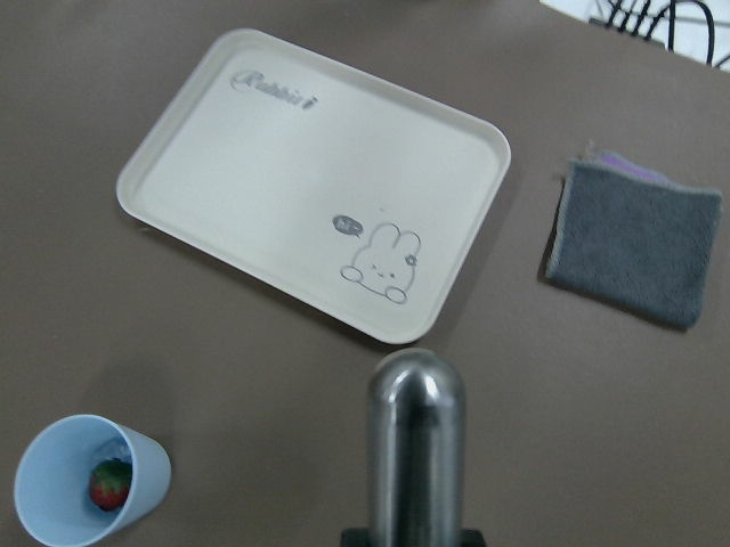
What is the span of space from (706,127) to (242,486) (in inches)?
19.79

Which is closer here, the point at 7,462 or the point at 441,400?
the point at 441,400

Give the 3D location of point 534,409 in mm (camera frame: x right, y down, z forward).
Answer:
(128, 105, 401)

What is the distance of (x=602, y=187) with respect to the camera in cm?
45.0

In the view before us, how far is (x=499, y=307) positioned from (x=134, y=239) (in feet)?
1.049

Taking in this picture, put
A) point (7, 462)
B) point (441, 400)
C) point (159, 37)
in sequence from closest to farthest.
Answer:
point (441, 400) → point (7, 462) → point (159, 37)

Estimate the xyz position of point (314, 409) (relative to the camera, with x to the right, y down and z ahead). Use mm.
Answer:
(-40, 107, 409)

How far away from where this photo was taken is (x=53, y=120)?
1.678 ft

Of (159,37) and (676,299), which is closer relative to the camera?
(676,299)

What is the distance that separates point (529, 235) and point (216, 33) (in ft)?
1.223

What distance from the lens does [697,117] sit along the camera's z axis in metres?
0.481

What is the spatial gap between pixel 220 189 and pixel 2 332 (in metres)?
0.216

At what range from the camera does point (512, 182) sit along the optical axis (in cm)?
46.6

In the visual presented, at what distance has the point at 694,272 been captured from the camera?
1.379 ft

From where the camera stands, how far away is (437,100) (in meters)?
0.498

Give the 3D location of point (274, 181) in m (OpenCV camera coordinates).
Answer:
(-0.083, -0.081, 0.477)

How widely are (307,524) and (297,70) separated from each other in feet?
1.328

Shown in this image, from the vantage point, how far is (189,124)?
1.645 ft

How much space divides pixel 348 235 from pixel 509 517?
9.89 inches

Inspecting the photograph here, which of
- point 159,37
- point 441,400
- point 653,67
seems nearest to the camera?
point 441,400

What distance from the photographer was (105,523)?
362 millimetres

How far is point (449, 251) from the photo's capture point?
1.464ft
